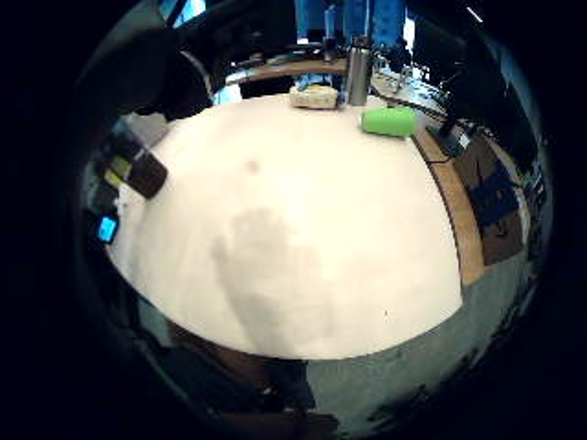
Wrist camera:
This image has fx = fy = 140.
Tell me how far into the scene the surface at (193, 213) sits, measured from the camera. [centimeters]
about 25.0 cm
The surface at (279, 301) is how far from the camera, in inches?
about 6.7 in
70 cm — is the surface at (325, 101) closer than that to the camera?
yes
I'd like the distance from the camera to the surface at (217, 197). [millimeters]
about 266 mm
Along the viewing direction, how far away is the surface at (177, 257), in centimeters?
about 20.5 cm
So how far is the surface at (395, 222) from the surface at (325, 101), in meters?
about 0.400 m
